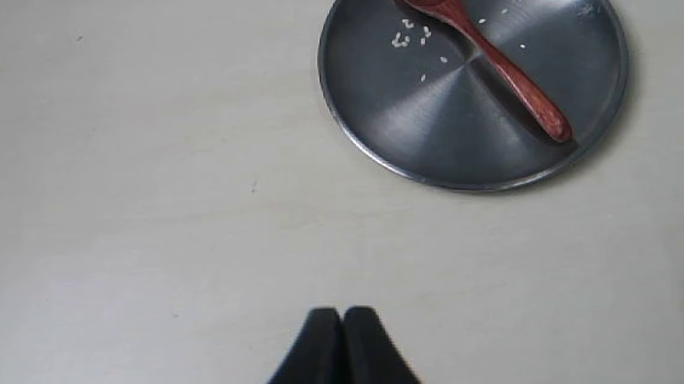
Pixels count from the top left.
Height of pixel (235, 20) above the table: 0.0 cm
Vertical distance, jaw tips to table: 23.3 cm
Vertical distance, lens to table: 35.6 cm
